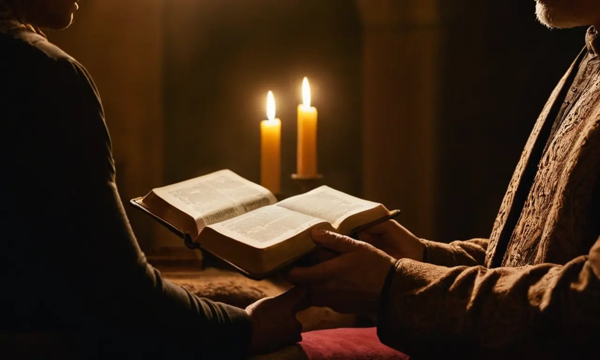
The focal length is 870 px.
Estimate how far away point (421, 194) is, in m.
1.599
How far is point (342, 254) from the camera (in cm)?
90.1
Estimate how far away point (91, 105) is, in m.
0.770
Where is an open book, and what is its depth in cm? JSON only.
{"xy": [255, 218], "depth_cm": 93.9}
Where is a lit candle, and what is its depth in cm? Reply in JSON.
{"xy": [271, 149], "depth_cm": 122.6}
